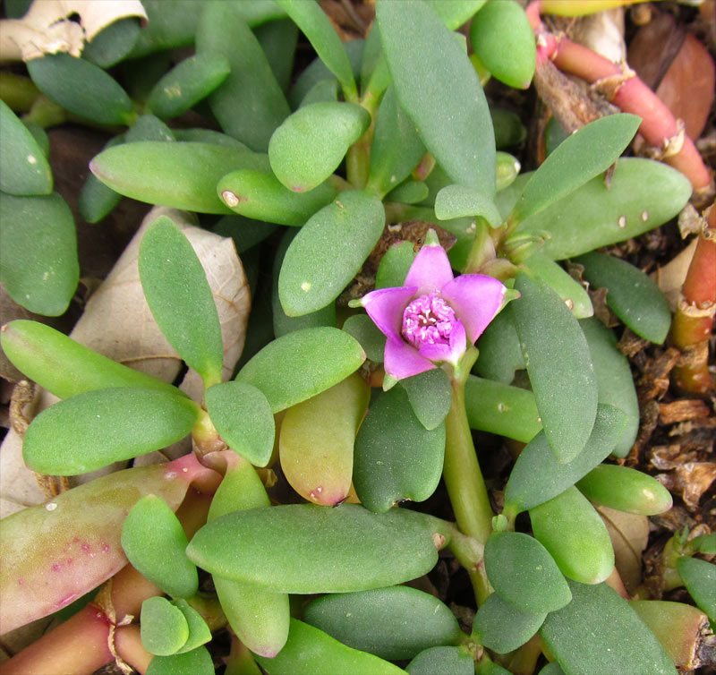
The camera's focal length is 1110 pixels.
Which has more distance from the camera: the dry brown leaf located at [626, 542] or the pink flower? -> The dry brown leaf is the farther one.
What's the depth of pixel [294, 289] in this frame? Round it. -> It's 0.13 m away.
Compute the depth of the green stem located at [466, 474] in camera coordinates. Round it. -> Its depth is about 0.14 m.
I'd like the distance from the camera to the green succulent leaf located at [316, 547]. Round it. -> Close to 0.13 m.
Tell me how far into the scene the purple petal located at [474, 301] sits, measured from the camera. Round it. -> It's about 0.13 m away.
